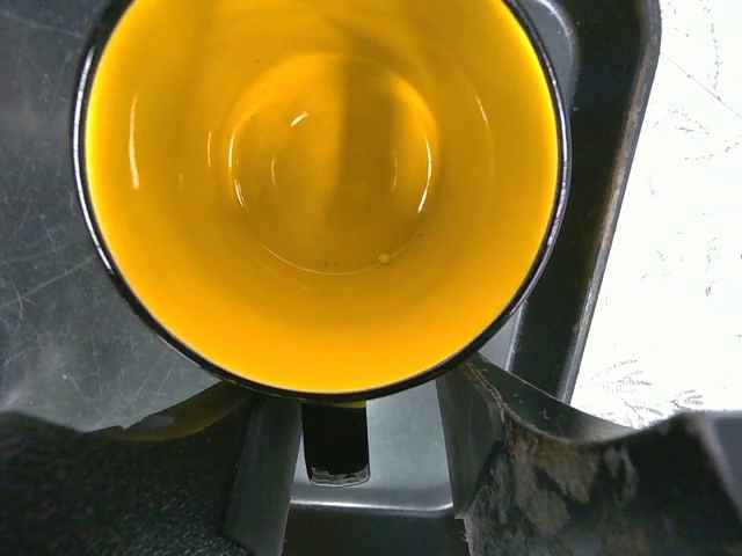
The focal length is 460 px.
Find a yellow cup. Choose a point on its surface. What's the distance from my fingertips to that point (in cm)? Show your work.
Where the fingertips would meet: at (373, 340), depth ≈ 14.9 cm
Yellow cup: at (322, 182), depth ≈ 14.1 cm
Ahead = object depth − fingertip depth = 14.1 − 14.9 = -0.8 cm
Right of the fingertips ≈ -1.6 cm
Down from the fingertips ≈ -5.0 cm
Distance = √(ahead² + right² + down²) = √((-0.8)² + (-1.6)² + (-5.0)²) = 5.3 cm
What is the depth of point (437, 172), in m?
0.129
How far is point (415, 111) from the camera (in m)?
0.129
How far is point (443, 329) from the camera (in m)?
0.088
